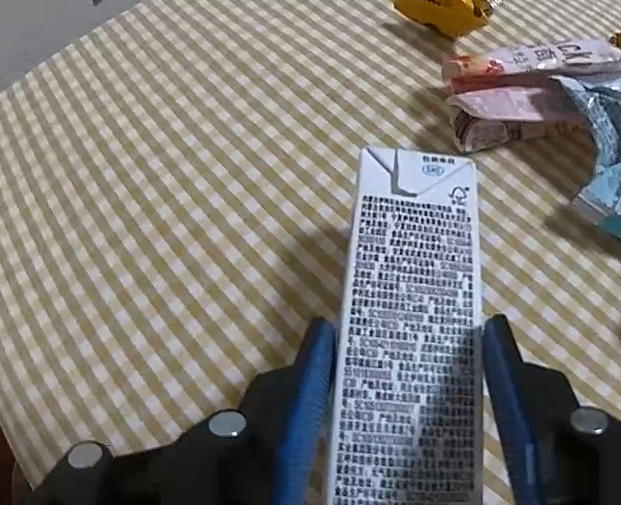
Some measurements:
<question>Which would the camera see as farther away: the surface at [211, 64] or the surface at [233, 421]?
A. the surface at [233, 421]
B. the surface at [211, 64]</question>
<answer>B</answer>
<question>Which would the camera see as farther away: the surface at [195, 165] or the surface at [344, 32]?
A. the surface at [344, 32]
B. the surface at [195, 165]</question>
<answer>A</answer>
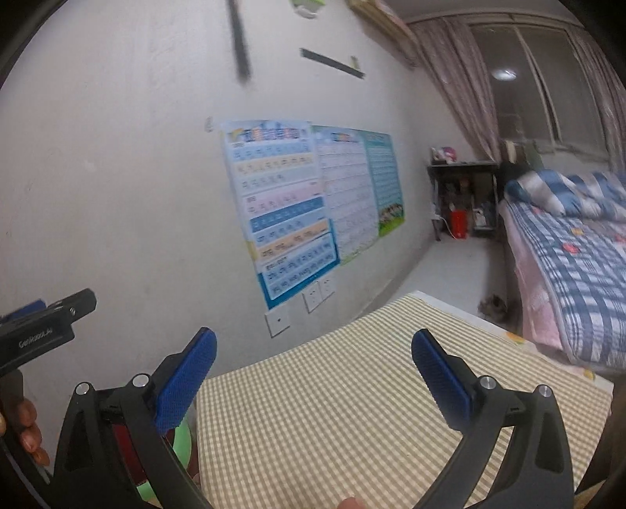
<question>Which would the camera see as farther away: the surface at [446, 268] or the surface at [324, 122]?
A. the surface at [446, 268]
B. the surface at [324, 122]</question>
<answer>A</answer>
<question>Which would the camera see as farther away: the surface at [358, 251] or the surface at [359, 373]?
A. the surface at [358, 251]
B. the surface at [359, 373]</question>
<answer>A</answer>
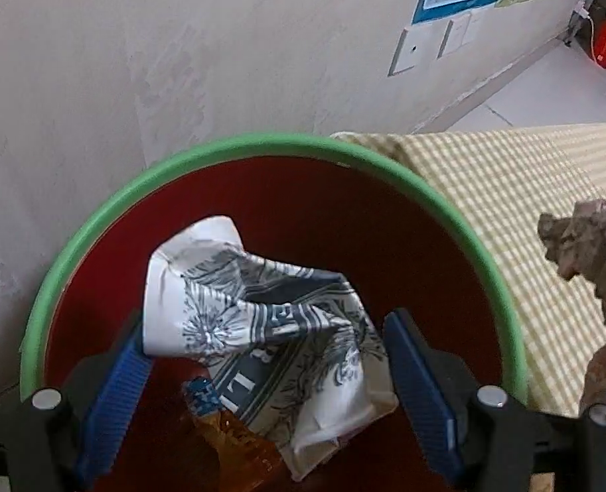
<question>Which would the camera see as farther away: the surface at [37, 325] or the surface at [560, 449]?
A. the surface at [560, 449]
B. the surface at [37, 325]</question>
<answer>B</answer>
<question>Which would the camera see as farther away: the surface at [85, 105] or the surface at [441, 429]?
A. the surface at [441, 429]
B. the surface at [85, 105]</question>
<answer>B</answer>
